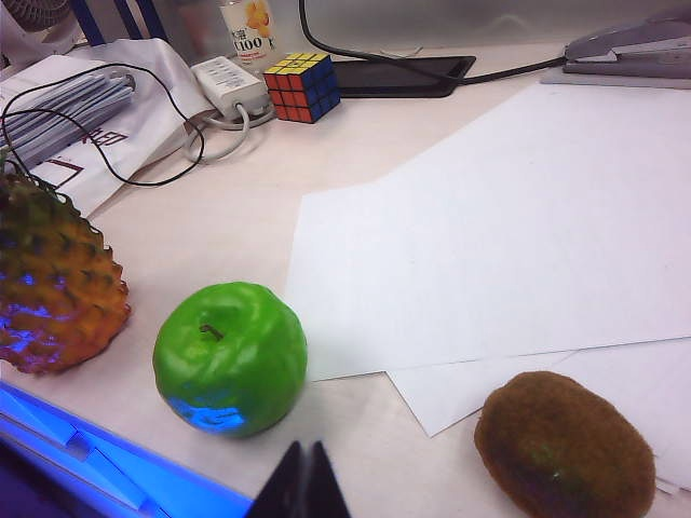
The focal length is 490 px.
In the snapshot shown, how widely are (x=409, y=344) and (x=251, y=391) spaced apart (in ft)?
0.343

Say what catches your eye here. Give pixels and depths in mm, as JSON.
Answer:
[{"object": "power strip", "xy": [229, 82], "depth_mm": 608}]

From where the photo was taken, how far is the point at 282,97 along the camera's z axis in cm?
57.3

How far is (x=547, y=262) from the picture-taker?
32.4cm

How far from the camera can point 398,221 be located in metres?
0.394

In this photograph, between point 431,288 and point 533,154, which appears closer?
point 431,288

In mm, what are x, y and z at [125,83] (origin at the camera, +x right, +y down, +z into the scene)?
(-287, -221, 626)

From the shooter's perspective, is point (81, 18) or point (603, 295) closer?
point (603, 295)

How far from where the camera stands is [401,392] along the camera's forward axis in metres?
0.275

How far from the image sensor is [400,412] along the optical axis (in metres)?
0.266

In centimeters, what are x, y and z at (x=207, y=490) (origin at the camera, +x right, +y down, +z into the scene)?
(-8.0, 12.9, 27.3)

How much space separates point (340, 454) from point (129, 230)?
0.330 meters

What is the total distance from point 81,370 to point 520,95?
47.0cm

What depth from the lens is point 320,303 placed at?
342mm

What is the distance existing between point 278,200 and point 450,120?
0.647ft

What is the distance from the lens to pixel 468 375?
0.275 m

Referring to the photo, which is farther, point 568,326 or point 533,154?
point 533,154

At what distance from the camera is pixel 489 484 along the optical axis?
0.229m
